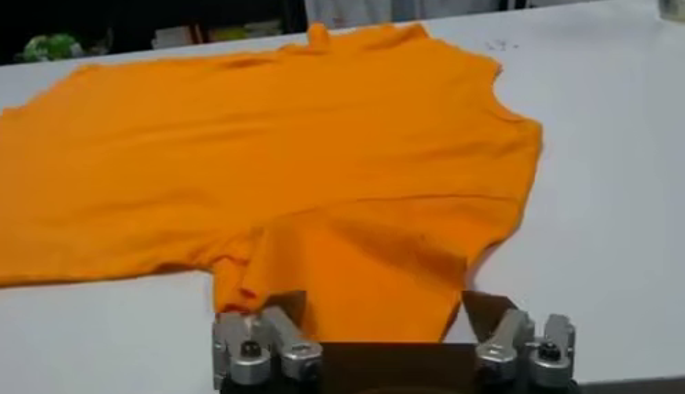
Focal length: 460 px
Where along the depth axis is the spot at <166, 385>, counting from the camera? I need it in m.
0.204 m
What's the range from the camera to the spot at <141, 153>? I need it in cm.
40.5 cm
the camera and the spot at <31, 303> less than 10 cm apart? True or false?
false
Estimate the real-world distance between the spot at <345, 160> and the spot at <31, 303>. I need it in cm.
21.8 cm
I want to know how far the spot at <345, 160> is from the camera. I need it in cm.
35.1 cm
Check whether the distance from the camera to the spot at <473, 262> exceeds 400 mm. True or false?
false
